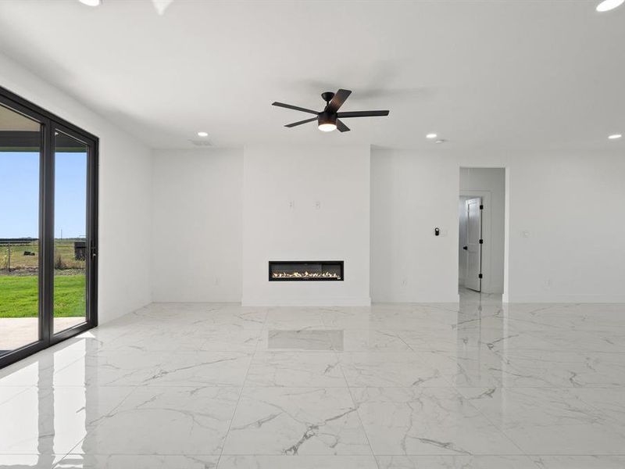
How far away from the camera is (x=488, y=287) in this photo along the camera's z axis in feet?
24.4

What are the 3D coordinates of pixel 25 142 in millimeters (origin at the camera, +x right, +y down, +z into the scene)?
(-2805, -898, 3432)

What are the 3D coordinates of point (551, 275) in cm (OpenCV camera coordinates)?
(436, 75, 617)

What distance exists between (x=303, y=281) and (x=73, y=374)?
351 centimetres

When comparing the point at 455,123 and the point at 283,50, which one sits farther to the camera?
the point at 455,123

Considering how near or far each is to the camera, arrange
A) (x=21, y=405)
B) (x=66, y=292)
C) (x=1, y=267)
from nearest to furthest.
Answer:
(x=21, y=405) → (x=1, y=267) → (x=66, y=292)

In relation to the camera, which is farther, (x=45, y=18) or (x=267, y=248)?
(x=267, y=248)

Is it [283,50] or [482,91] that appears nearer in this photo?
[283,50]

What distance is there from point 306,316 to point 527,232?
14.3 feet

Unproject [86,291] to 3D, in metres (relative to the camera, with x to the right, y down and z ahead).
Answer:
(-2.87, 0.73, 4.45)

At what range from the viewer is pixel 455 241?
6.23 m

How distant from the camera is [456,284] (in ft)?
20.4

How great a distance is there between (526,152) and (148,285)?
7.21m

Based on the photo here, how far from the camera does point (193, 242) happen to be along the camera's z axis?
621 centimetres

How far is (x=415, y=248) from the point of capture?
244 inches

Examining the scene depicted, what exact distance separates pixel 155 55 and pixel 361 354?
129 inches

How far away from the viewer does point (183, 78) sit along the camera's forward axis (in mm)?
3406

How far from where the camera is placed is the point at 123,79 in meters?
3.44

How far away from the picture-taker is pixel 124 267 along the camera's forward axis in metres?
5.24

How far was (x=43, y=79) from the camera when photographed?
3.46m

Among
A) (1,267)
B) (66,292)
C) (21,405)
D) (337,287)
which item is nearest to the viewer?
(21,405)

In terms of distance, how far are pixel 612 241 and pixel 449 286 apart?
3.08m

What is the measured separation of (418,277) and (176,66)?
4.95m
